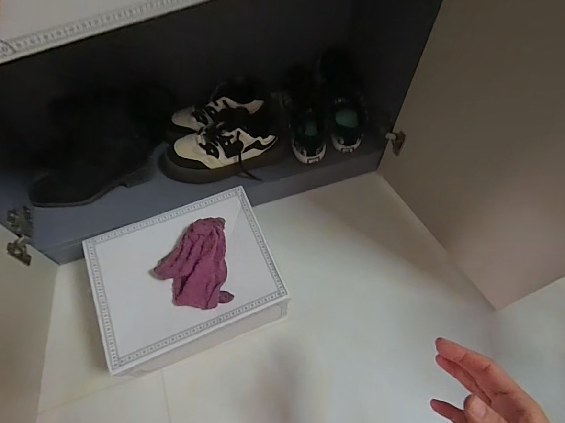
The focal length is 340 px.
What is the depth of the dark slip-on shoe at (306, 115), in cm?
78.9
